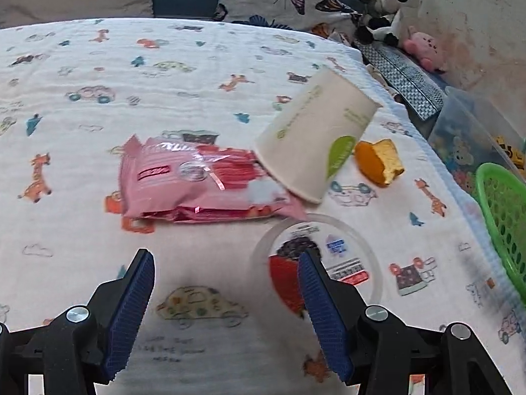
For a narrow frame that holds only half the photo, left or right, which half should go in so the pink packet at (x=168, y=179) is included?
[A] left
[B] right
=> [A]
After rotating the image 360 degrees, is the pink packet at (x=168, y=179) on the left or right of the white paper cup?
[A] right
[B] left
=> [B]
